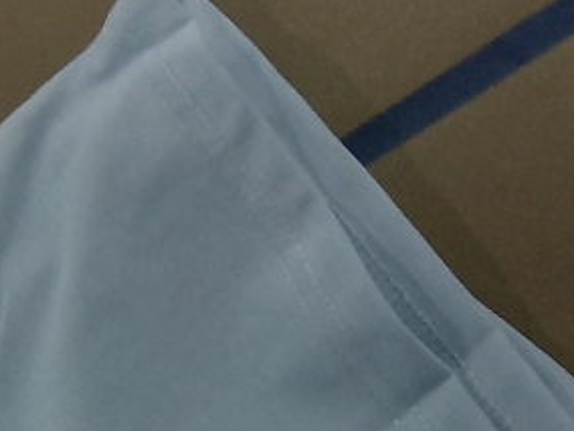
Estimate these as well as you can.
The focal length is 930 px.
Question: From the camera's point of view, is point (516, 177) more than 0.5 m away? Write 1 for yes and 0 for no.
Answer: 0

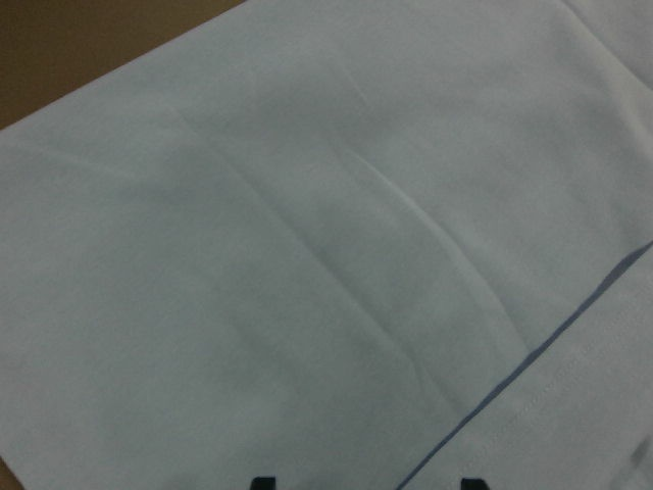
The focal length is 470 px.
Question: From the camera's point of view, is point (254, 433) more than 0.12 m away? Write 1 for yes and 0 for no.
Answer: 1

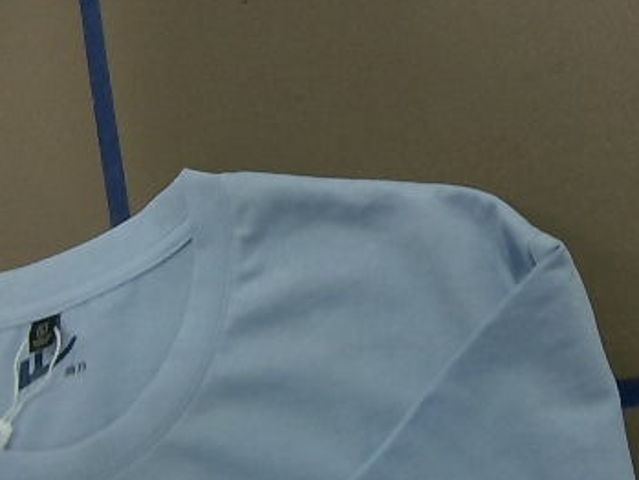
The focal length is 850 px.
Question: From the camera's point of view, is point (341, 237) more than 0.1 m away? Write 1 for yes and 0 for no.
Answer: 1

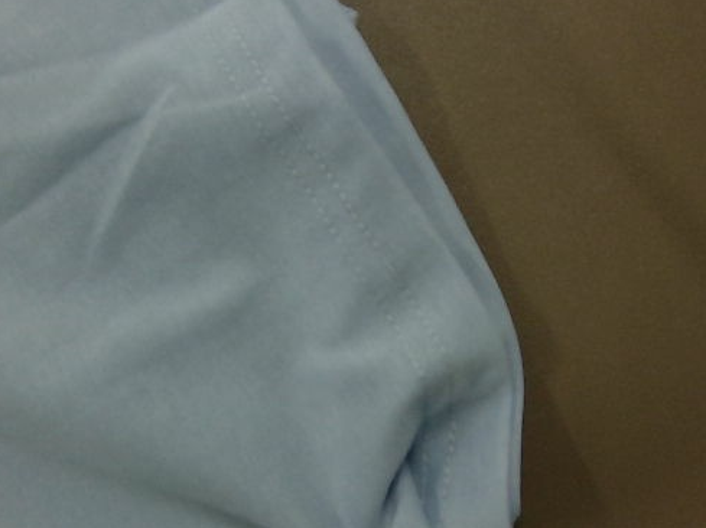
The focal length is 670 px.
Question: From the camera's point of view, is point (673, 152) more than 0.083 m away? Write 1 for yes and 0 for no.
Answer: 1

